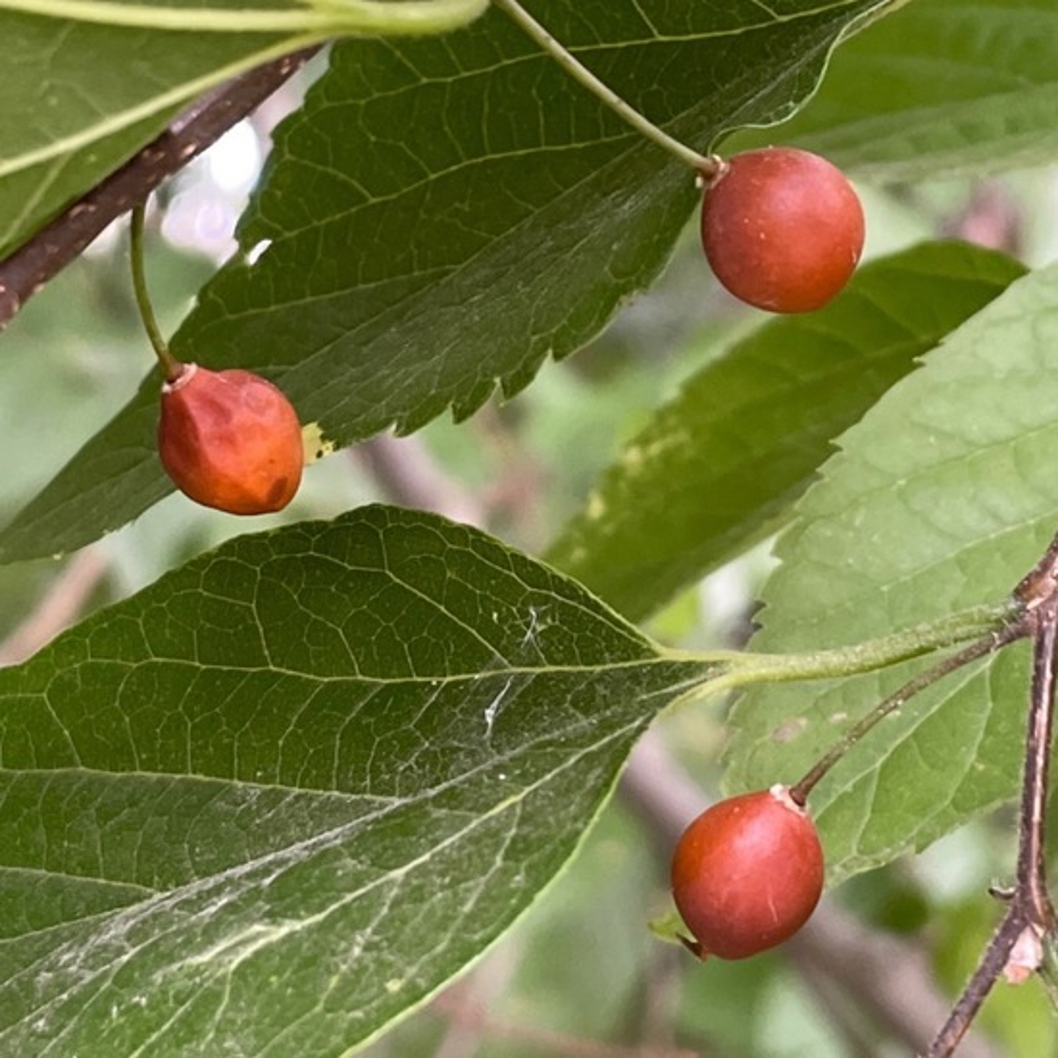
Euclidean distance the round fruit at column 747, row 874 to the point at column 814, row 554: 3.1 cm
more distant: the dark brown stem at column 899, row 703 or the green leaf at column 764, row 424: the green leaf
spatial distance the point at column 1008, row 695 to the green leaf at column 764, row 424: 4.2 cm
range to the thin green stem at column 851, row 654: 12.1 cm
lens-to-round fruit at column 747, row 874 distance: 11.8 cm
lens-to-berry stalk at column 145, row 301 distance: 12.3 cm
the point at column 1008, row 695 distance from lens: 13.9 cm
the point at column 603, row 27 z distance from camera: 12.7 cm
